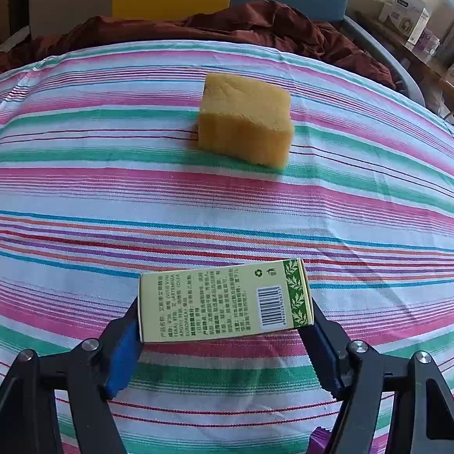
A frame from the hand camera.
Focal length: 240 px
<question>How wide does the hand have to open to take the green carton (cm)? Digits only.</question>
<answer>2.9</answer>
